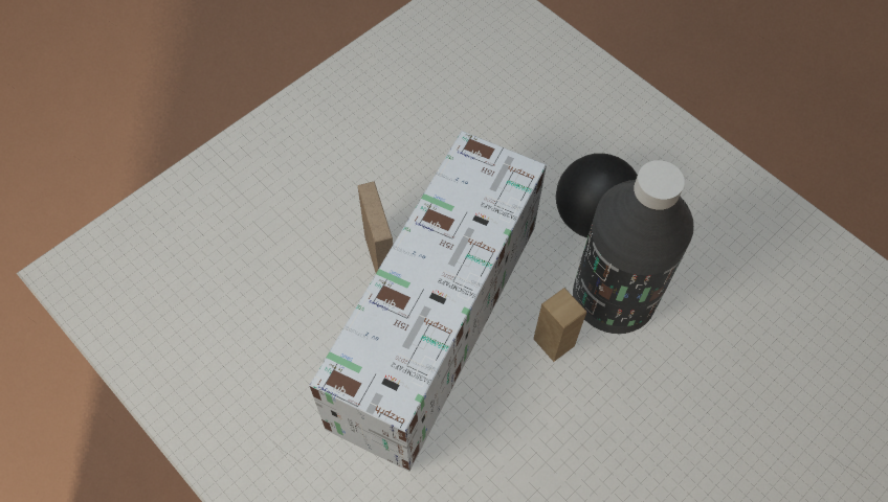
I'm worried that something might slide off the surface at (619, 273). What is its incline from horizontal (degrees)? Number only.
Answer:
90
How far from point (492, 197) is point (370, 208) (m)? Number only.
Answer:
0.092
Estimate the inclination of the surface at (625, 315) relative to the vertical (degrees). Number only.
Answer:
0
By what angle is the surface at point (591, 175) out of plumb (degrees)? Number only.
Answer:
70
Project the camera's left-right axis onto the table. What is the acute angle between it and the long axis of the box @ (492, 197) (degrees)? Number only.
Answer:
64
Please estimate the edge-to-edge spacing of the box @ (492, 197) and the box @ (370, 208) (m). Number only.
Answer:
0.008
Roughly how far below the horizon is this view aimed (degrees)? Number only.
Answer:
61
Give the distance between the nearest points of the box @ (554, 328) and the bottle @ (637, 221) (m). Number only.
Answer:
0.022
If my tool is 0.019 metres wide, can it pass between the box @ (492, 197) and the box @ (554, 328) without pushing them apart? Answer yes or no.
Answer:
yes
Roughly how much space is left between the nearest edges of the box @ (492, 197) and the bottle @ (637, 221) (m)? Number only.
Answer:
0.049
